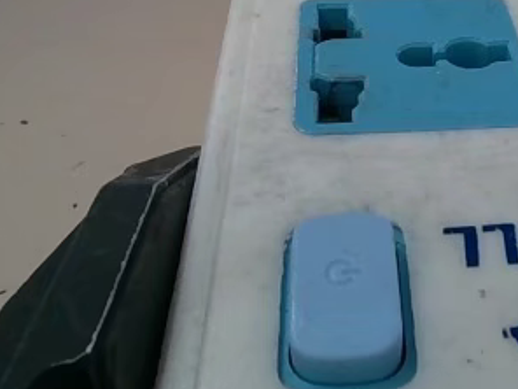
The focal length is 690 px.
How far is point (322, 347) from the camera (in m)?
0.062
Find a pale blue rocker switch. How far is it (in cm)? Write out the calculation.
Location: (345, 300)
Edge pixels: (344, 214), (344, 384)
Apparent size = 384 - 214 = 170 px
Actual size ~ 1.6 cm
Distance from the camera = focal length * actual size / apparent size = 690 * 1.6 / 170 = 6.5 cm
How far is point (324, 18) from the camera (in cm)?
10.7
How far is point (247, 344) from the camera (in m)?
0.064
